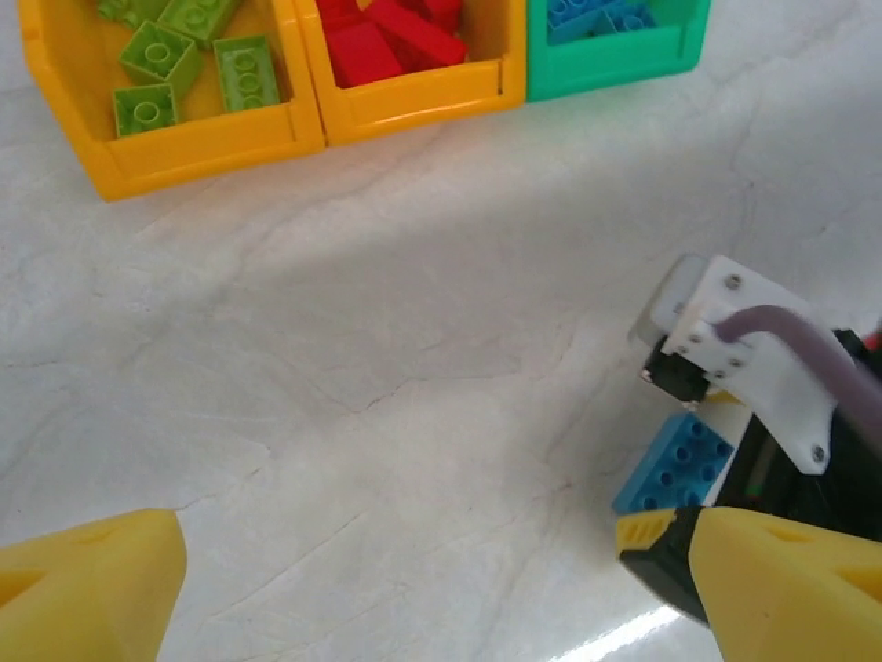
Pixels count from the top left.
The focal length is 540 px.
If someone looks at a mirrored copy of this photo, which side, right or left, should they search for the small lime green studded brick @ (148, 106)?
Right
Is the small lime green studded brick @ (148, 106) closer to the image's left edge than to its right edge?
Yes
To get the blue brick @ (686, 455) more centred, should the arm rotate the camera a bit right?
Yes
